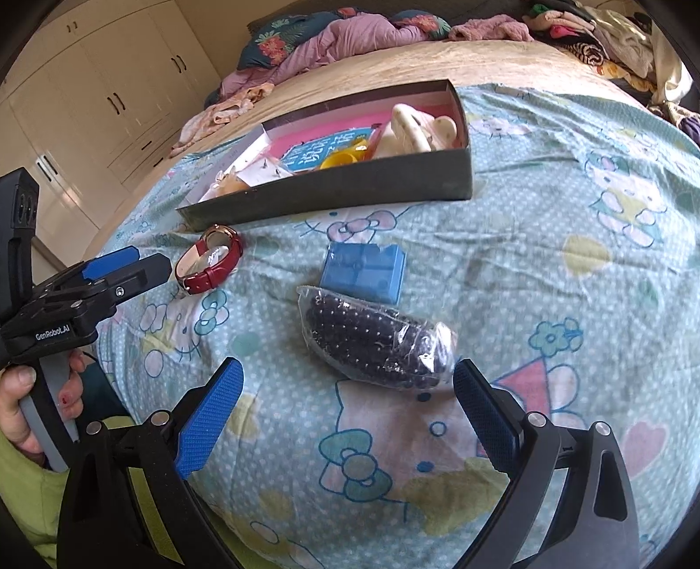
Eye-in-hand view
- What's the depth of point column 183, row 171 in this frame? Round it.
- 21 inches
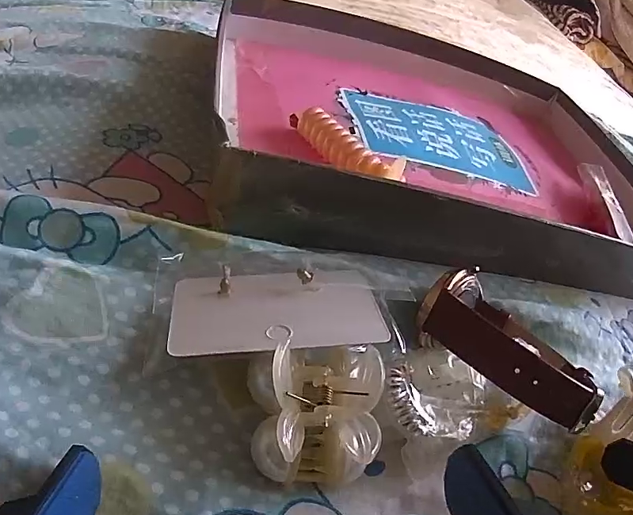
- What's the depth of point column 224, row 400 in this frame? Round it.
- 5 inches
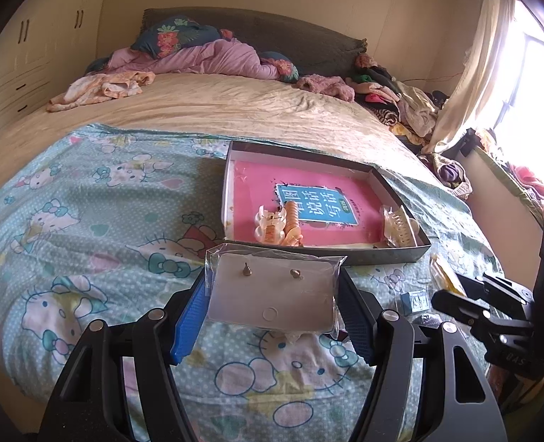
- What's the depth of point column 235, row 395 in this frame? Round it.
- 5 inches
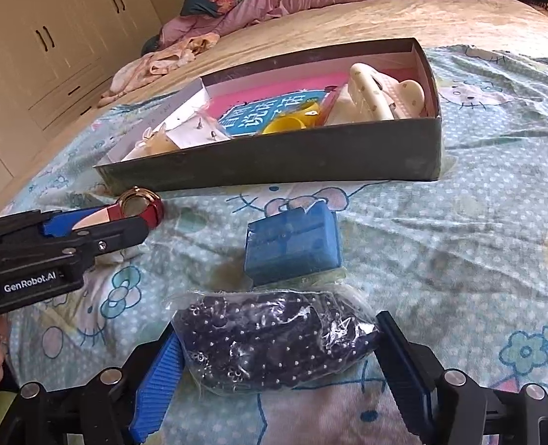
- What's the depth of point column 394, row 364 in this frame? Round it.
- 3 inches
